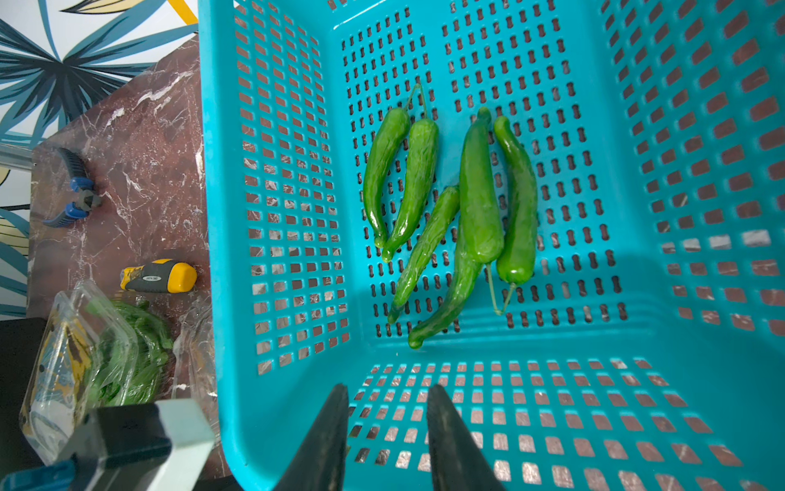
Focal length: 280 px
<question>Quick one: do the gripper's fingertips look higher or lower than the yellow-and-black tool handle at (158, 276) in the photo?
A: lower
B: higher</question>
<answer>A</answer>
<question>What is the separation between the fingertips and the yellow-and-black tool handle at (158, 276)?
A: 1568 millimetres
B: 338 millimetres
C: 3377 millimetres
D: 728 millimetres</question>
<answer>B</answer>
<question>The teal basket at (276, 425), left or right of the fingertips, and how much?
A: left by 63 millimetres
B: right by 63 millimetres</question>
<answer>A</answer>
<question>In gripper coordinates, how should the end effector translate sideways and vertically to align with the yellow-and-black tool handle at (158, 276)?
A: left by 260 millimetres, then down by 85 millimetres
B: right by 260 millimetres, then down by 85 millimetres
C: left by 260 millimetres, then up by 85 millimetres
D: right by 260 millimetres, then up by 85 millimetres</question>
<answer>A</answer>
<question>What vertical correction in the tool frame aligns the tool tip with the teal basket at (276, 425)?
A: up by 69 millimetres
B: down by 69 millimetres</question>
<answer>B</answer>
